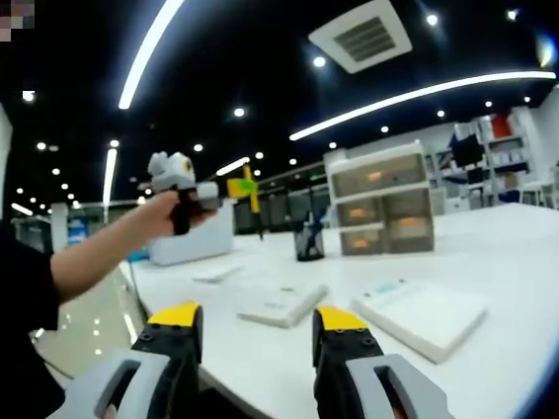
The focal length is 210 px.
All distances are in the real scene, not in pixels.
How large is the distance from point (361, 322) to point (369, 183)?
1.264ft

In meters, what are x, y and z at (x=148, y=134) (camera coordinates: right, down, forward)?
(-2.505, -1.470, 3.305)

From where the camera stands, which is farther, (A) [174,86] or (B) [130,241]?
(A) [174,86]

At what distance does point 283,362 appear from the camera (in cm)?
14.5

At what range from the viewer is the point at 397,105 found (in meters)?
3.423

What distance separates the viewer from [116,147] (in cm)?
295.0

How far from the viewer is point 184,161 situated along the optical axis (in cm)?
34.5

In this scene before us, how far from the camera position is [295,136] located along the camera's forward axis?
13.862ft

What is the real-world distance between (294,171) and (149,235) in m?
5.763

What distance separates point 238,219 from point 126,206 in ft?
12.203

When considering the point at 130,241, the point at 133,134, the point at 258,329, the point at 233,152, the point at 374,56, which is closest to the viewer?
the point at 258,329

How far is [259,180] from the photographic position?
20.209 ft

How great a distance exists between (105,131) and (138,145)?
959mm

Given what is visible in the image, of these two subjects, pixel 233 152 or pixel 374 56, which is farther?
pixel 233 152

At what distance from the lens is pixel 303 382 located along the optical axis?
0.114 m

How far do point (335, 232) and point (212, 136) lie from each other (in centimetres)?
384.0

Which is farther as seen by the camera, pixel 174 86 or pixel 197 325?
pixel 174 86

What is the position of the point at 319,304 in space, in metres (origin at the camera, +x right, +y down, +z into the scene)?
(0.055, 0.127, 0.256)

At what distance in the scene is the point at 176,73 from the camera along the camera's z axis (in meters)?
2.045

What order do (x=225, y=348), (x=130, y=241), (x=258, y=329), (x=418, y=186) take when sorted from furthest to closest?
1. (x=418, y=186)
2. (x=130, y=241)
3. (x=258, y=329)
4. (x=225, y=348)

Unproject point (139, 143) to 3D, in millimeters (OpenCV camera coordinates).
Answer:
(-2873, -1391, 3500)

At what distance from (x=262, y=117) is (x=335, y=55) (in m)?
2.144

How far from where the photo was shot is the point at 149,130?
317.6 cm
